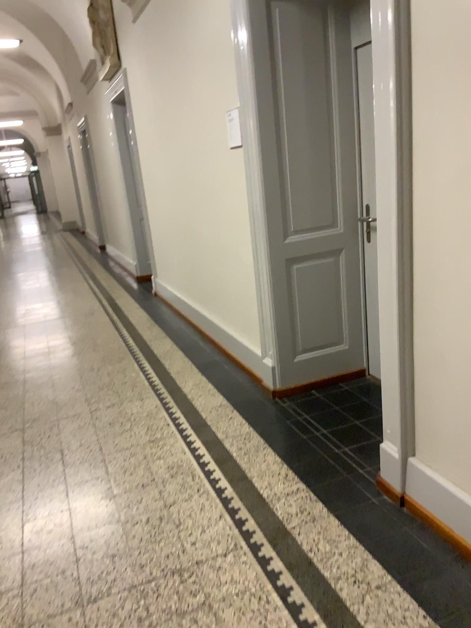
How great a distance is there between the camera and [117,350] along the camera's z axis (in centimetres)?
448

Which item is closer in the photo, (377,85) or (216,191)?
(377,85)

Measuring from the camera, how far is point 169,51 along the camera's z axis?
4.17 meters

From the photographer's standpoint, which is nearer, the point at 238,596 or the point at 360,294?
the point at 238,596

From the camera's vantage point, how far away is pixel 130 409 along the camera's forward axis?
3.31 metres

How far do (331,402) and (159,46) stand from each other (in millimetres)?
3302

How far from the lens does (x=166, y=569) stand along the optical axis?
193 centimetres

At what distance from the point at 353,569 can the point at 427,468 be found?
473 mm

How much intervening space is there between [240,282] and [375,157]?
1800 mm

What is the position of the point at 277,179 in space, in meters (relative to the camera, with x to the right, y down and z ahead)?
(0.24, -0.72, 2.94)

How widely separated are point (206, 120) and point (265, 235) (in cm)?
114

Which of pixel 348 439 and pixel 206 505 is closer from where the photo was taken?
pixel 206 505

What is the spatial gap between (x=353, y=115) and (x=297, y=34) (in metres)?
0.54

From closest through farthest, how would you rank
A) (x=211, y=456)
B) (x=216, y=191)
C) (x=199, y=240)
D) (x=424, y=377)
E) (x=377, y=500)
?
(x=424, y=377)
(x=377, y=500)
(x=211, y=456)
(x=216, y=191)
(x=199, y=240)

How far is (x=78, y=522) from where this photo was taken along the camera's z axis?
226 cm

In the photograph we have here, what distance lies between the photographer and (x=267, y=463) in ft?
8.36

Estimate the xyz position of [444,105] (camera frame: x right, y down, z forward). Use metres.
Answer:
(0.64, -0.62, 1.60)

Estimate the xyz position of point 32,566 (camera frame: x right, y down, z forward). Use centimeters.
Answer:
(-79, 101, 203)

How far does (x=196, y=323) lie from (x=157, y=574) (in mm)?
2966

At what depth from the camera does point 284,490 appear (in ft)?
7.62

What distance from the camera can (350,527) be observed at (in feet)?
6.71

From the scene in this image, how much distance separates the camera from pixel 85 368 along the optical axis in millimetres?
4137

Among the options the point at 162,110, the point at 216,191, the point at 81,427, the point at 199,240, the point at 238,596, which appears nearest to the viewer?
the point at 238,596
